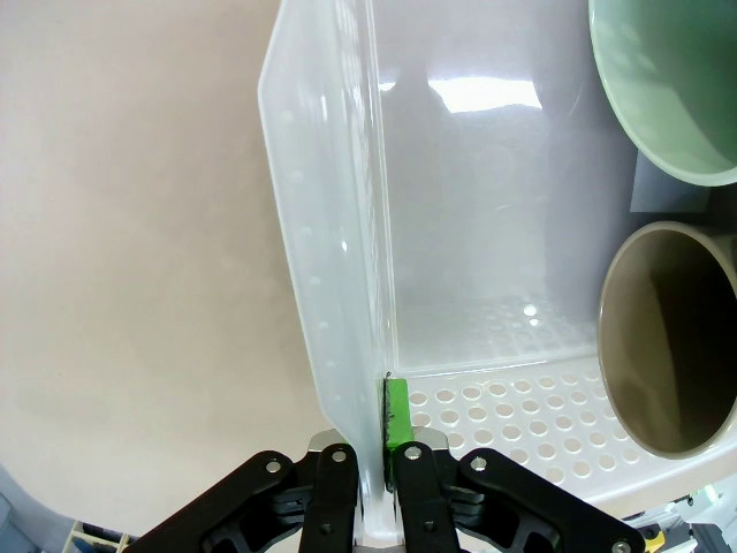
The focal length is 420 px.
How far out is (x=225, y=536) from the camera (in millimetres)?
77

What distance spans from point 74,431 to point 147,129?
0.738ft

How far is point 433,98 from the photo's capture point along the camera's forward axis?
0.144 m

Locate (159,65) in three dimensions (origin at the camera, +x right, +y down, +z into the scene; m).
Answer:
(-0.076, -0.079, 0.125)

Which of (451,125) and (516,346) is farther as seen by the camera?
(516,346)

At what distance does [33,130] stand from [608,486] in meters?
0.296

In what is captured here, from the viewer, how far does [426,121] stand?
148 mm

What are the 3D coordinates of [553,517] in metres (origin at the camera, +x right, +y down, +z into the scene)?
(0.039, 0.050, 0.072)

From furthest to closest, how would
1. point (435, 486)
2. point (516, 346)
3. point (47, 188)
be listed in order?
point (516, 346)
point (47, 188)
point (435, 486)

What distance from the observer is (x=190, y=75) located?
5.02 inches

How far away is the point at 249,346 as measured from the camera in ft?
0.613

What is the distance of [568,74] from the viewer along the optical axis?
0.138m

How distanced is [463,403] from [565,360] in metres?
0.064

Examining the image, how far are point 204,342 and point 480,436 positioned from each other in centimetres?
13.5

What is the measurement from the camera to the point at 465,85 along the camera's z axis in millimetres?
141

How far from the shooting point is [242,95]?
0.133 metres

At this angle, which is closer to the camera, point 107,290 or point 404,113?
point 404,113
